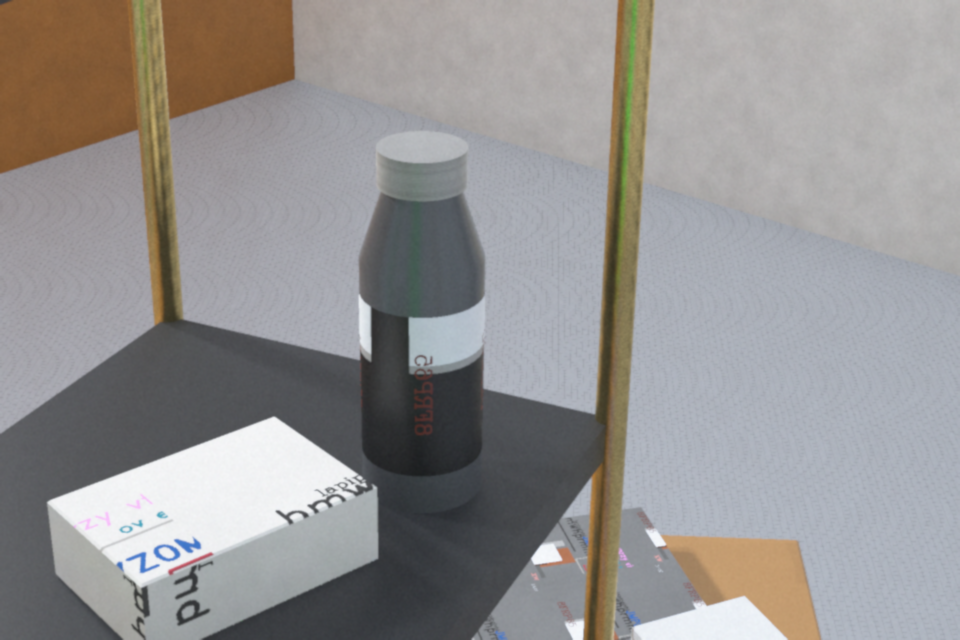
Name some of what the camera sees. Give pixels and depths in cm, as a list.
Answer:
- bottle (422,328): 52.9 cm

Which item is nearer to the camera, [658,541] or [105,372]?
[105,372]

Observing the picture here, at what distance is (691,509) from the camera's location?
7.711ft

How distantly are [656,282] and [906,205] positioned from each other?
0.519m

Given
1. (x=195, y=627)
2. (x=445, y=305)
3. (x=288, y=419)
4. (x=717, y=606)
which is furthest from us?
(x=717, y=606)

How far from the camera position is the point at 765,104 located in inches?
127.96

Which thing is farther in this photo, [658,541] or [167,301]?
[658,541]

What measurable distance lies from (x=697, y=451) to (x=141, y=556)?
2.064 metres

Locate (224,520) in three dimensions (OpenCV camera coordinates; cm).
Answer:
(-8.0, 6.2, 50.3)

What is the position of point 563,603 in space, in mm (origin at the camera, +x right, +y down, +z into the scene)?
(47, 161, 914)

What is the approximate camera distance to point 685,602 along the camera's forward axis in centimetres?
91.6

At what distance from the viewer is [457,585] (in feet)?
1.717

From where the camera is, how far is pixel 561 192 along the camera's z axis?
135.98 inches

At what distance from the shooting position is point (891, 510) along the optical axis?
2.356 m

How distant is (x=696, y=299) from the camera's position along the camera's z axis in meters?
2.988

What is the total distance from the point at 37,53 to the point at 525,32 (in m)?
1.063

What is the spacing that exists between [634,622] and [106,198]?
8.744 ft

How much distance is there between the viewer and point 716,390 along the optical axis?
2.675 meters
